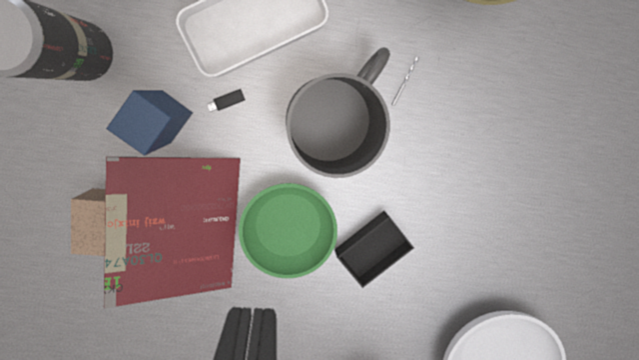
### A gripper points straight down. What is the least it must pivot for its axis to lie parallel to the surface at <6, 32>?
roughly 90 deg

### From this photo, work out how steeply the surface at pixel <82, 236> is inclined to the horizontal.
roughly 0 deg

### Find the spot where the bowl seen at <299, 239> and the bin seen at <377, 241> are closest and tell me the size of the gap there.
roughly 8 millimeters

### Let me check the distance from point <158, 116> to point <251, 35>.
roughly 130 millimeters

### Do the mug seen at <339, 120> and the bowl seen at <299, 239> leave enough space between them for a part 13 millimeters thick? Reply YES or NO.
YES

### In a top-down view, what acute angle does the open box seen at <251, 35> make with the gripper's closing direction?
roughly 28 deg

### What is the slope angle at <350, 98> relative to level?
roughly 0 deg

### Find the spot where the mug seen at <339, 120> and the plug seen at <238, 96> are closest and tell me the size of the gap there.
roughly 40 millimeters

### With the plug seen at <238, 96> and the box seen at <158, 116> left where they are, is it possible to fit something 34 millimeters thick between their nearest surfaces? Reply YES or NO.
NO

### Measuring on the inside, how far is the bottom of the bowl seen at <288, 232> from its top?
roughly 21 millimeters

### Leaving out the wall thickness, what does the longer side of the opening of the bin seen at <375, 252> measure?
roughly 63 millimeters

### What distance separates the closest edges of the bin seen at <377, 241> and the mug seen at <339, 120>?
roughly 66 millimeters

